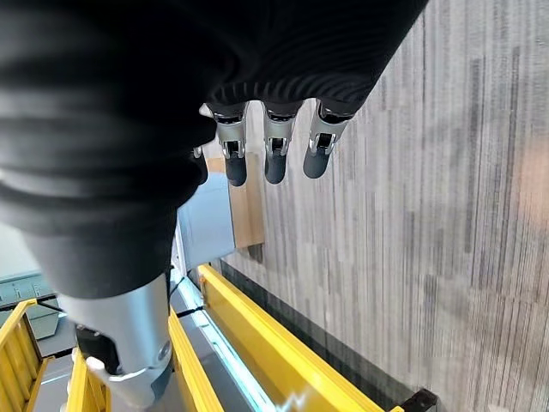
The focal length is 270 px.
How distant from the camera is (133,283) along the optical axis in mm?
63

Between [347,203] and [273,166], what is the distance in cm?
63.5

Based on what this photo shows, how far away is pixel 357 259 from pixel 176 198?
79.8 cm

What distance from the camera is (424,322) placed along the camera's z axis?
65.1cm

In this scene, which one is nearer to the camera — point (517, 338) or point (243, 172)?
point (243, 172)

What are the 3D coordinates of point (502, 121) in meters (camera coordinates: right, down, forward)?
(0.399, -0.162, 0.447)

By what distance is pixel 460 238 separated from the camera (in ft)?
1.798

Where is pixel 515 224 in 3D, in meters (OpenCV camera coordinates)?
(0.438, 0.009, 0.467)

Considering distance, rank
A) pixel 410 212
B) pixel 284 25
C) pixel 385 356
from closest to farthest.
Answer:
pixel 284 25 → pixel 410 212 → pixel 385 356

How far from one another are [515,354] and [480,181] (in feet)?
1.082

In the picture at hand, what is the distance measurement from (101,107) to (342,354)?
105.5 cm

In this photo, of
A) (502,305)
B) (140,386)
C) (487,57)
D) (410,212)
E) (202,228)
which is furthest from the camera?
(202,228)

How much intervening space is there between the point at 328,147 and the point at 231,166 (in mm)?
67

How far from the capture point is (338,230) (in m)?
0.829

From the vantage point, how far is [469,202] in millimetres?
520

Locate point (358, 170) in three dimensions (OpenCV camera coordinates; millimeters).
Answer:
(259, -130, 721)

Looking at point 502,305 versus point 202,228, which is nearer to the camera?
point 502,305

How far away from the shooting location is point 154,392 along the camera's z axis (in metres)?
0.081

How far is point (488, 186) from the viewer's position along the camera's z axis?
0.487 meters

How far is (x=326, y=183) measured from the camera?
2.727 feet

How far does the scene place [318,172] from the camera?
17.9 centimetres

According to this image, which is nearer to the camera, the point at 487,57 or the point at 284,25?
the point at 284,25

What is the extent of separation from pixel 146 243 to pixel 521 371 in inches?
28.63
